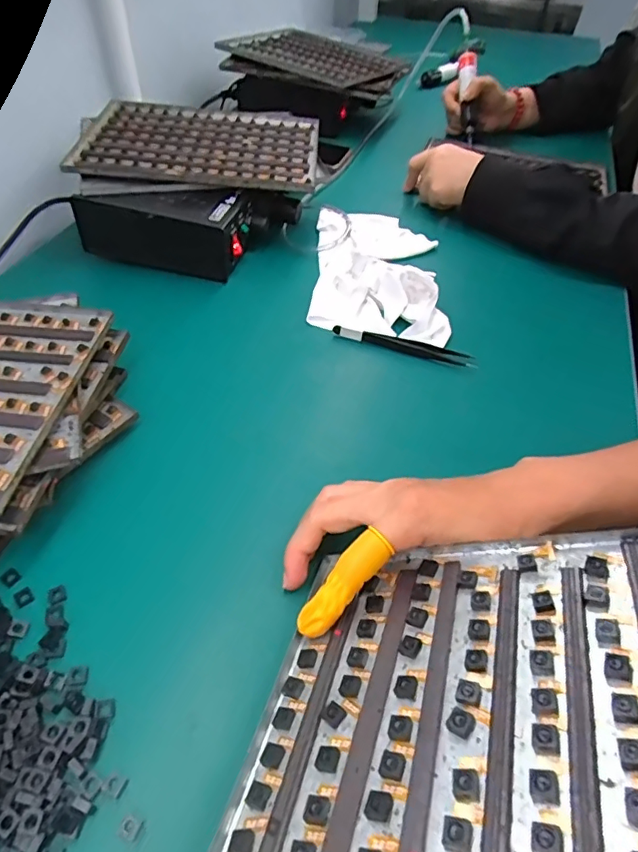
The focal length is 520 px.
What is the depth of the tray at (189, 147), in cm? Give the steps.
Opposite edges: (78, 137), (317, 156)
True size parallel to the image plane ≈ 26.6 cm
Apparent size = sqrt((317 - 78)^2 + (156 - 137)^2) = 240 px
Distance = focal length * true size / apparent size = 520 * 26.6 / 240 = 57.6 cm
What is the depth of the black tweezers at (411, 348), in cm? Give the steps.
Opposite edges: (332, 331), (472, 361)
True size parallel to the image plane ≈ 12.4 cm
Apparent size = sqrt((472 - 332)^2 + (361 - 331)^2) = 143 px
Distance = focal length * true size / apparent size = 520 * 12.4 / 143 = 45.1 cm
